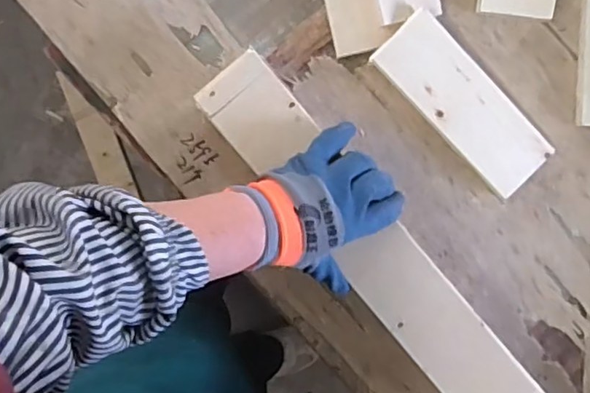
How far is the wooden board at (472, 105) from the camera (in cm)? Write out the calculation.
Edges: (395, 32), (532, 176)
Physical size ≈ 19.7 cm
Size in the image = √((532 - 395)² + (176 - 32)²) = 199 px
Focal length ≈ 580 px
Depth = focal length · physical size / size in the image = 580 · 19.7 / 199 = 57.4 cm
